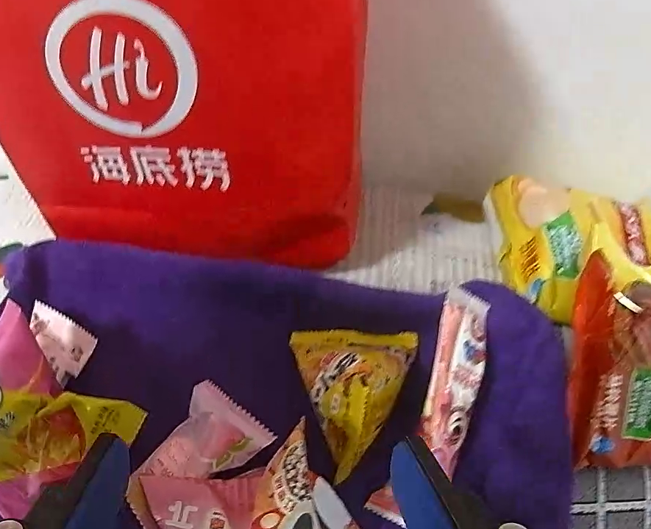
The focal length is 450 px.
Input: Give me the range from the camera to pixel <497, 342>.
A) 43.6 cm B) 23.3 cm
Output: B)
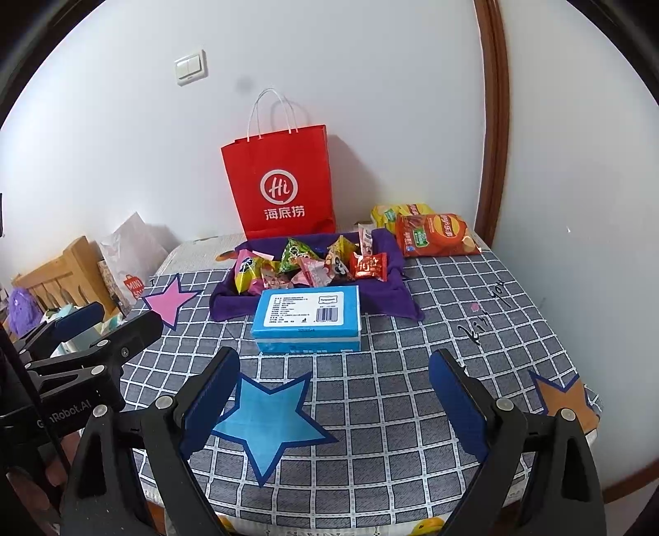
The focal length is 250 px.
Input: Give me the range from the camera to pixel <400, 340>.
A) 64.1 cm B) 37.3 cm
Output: B)
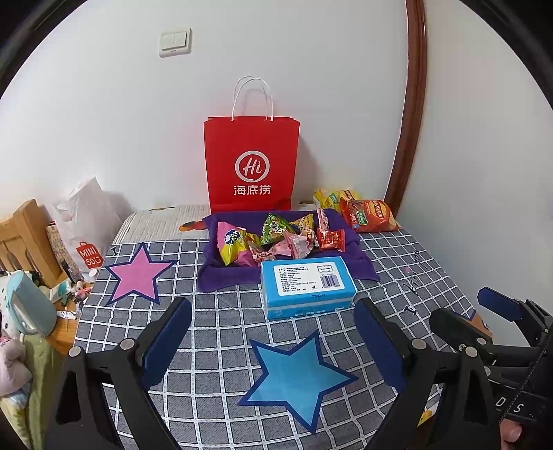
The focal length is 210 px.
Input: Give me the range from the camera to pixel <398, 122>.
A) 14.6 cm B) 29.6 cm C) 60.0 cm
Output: C)
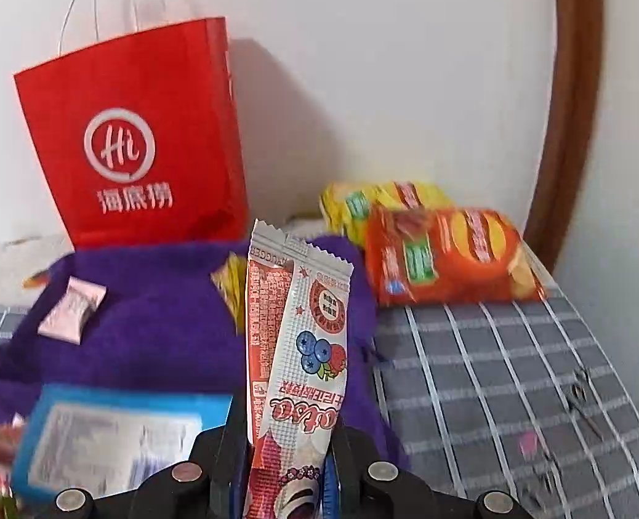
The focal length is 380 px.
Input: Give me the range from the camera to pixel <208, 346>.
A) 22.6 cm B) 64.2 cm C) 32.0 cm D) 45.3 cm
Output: C)
